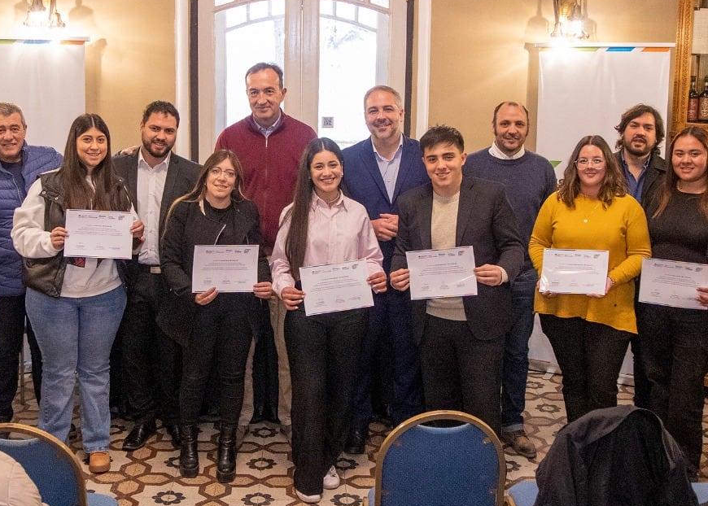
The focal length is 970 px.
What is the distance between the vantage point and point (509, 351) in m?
4.93

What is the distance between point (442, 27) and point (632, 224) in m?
2.76

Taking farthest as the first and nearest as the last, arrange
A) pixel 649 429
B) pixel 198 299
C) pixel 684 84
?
1. pixel 684 84
2. pixel 198 299
3. pixel 649 429

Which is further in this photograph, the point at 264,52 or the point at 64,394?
the point at 264,52

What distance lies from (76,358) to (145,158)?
3.13ft

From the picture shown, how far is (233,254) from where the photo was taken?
13.4ft

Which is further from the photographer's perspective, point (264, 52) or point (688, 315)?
point (264, 52)

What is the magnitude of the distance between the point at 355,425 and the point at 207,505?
891 mm

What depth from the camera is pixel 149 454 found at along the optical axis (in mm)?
4576

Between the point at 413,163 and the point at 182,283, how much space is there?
4.11ft

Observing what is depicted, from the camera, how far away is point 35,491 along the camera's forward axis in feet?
7.04

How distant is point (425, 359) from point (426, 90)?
284cm

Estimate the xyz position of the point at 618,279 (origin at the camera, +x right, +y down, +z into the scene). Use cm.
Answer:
(107, 10, 405)

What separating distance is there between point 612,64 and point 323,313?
118 inches

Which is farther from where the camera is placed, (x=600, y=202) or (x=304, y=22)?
(x=304, y=22)

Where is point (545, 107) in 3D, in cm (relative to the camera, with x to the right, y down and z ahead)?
(117, -90, 610)

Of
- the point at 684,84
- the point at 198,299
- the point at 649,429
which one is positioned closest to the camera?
the point at 649,429

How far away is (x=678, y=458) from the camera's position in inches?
102

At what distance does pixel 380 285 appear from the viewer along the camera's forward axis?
404 cm

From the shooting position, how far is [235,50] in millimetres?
6504

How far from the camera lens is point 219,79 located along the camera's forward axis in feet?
21.4

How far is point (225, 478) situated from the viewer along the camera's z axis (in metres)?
4.30

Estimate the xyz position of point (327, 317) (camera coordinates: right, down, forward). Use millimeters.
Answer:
(-111, 264, 3992)
